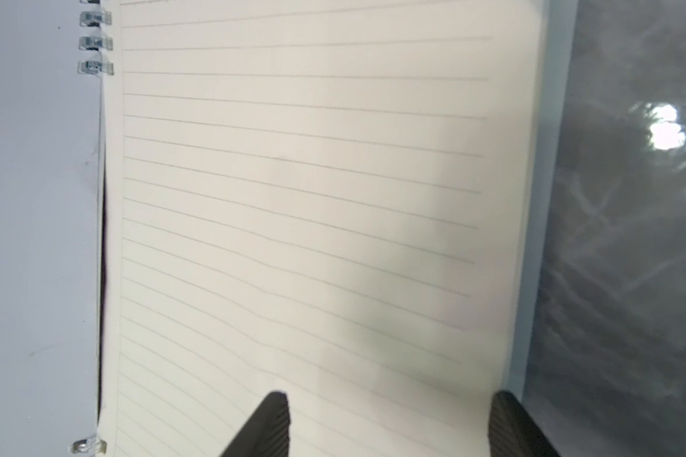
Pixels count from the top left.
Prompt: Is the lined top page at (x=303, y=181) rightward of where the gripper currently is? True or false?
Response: False

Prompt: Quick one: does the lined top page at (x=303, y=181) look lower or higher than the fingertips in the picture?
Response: Higher

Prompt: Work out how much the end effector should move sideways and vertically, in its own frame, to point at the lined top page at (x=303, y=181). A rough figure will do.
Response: Left 3 cm and up 3 cm

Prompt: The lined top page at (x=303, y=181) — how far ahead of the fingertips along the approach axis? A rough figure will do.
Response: About 6 cm

